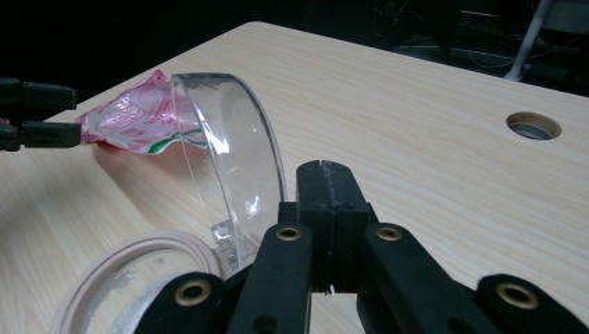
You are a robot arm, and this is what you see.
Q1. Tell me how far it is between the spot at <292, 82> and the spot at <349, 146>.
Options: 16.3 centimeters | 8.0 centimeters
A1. 16.3 centimeters

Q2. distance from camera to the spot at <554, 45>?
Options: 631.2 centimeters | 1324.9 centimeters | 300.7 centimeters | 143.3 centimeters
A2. 143.3 centimeters

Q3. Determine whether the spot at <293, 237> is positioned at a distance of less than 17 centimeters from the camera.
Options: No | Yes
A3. Yes

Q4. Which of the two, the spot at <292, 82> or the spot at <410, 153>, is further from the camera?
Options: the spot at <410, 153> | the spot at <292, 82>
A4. the spot at <292, 82>

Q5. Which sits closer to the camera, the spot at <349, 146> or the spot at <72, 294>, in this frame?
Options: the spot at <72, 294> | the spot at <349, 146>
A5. the spot at <72, 294>

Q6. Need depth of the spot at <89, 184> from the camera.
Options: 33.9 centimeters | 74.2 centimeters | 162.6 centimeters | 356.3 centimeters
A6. 33.9 centimeters

